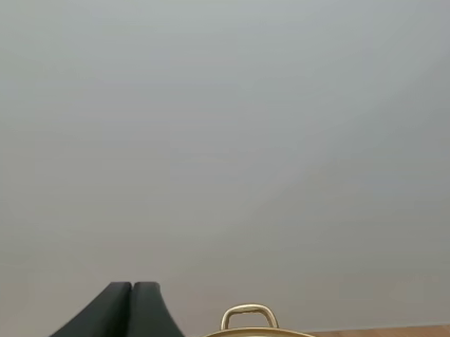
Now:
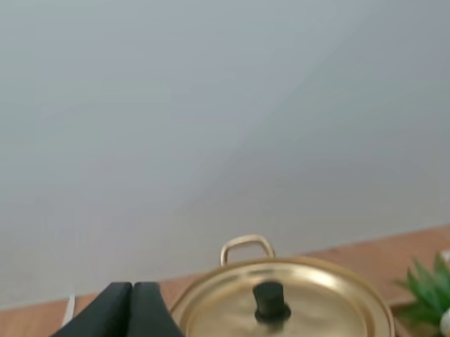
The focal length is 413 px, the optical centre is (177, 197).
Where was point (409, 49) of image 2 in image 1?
[429, 142]
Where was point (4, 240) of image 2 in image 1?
[3, 272]
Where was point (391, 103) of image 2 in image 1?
[408, 191]
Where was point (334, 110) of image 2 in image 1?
[351, 190]
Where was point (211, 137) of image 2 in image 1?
[227, 200]
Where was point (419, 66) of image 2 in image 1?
[439, 160]
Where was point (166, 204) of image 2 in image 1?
[172, 260]
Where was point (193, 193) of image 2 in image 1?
[202, 253]
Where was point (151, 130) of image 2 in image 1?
[169, 184]
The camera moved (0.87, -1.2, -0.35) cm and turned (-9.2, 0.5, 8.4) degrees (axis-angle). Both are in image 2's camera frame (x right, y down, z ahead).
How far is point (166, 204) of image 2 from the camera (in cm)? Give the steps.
In image 1: (172, 260)
Lens distortion: small
With the camera's turn undone = (172, 260) rotated by (9.2, -0.5, -8.4) degrees = (173, 194)
Disparity in y = 194 - 204 = -10 px
Pixels from centre = 194 - 197 = -3 px
Depth = (focal length × move down - pixels from centre × move ahead) / disparity = (413 × (-1.2) - (-3) × (-0.35)) / (-10) = (-495.6 - 1.05) / (-10) = -496.65 / (-10) = 49.7 cm
